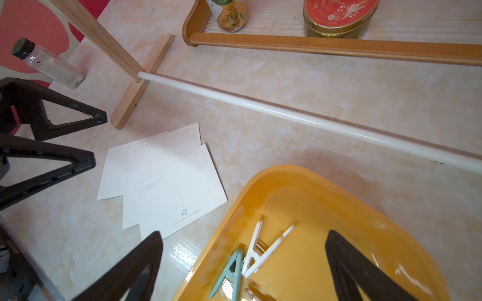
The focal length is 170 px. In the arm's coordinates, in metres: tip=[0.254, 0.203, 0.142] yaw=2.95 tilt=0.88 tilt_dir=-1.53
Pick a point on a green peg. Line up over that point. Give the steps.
Green peg: pixel (232, 271)
Where the gripper would land: (269, 229)
Gap right in the picture ≈ -0.045 m
Gap up in the picture ≈ -0.042 m
Picture right, in the arm's axes = (cos(yaw), sin(yaw)) = (cos(2.95), sin(2.95)) = (-0.982, 0.190)
Picture up, in the arm's axes = (-sin(yaw), cos(yaw)) = (-0.190, -0.982)
Move = gap right · picture right + gap up · picture up = -0.045 · (-0.982, 0.190) + (-0.042) · (-0.190, -0.982) = (0.052, 0.033) m
Target = tip + move = (0.254, 0.203) + (0.052, 0.033) = (0.306, 0.236) m
Distance to move = √(0.052² + 0.033²) = 0.062 m
Lined up to begin with (within 0.02 m)? 0.062 ≥ 0.02, so no
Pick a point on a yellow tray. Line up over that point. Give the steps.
Yellow tray: pixel (339, 198)
Where the gripper would land: (269, 229)
Gap right in the picture ≈ 0.071 m
Gap up in the picture ≈ 0.028 m
Picture right, in the arm's axes = (cos(yaw), sin(yaw)) = (cos(2.95), sin(2.95)) = (-0.982, 0.190)
Picture up, in the arm's axes = (-sin(yaw), cos(yaw)) = (-0.190, -0.982)
Move = gap right · picture right + gap up · picture up = 0.071 · (-0.982, 0.190) + 0.028 · (-0.190, -0.982) = (-0.075, -0.014) m
Target = tip + move = (0.254, 0.203) + (-0.075, -0.014) = (0.179, 0.189) m
Distance to move = √((-0.075)² + (-0.014)²) = 0.076 m
Lined up to begin with (within 0.02 m)? 0.076 ≥ 0.02, so no
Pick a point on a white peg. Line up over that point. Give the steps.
White peg: pixel (251, 247)
Where the gripper would land: (269, 229)
Gap right in the picture ≈ -0.021 m
Gap up in the picture ≈ -0.018 m
Picture right, in the arm's axes = (cos(yaw), sin(yaw)) = (cos(2.95), sin(2.95)) = (-0.982, 0.190)
Picture up, in the arm's axes = (-sin(yaw), cos(yaw)) = (-0.190, -0.982)
Move = gap right · picture right + gap up · picture up = -0.021 · (-0.982, 0.190) + (-0.018) · (-0.190, -0.982) = (0.024, 0.014) m
Target = tip + move = (0.254, 0.203) + (0.024, 0.014) = (0.278, 0.217) m
Distance to move = √(0.024² + 0.014²) = 0.028 m
Lined up to begin with (within 0.02 m)? 0.028 ≥ 0.02, so no
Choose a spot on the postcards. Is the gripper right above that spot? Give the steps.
Postcards: pixel (167, 177)
Where the gripper would land: (269, 229)
Gap right in the picture ≈ -0.164 m
Gap up in the picture ≈ 0.069 m
Picture right, in the arm's axes = (cos(yaw), sin(yaw)) = (cos(2.95), sin(2.95)) = (-0.982, 0.190)
Picture up, in the arm's axes = (-sin(yaw), cos(yaw)) = (-0.190, -0.982)
Move = gap right · picture right + gap up · picture up = -0.164 · (-0.982, 0.190) + 0.069 · (-0.190, -0.982) = (0.148, -0.099) m
Target = tip + move = (0.254, 0.203) + (0.148, -0.099) = (0.402, 0.104) m
Distance to move = √(0.148² + (-0.099)²) = 0.178 m
Lined up (within 0.02 m)? 0.178 ≥ 0.02, so no
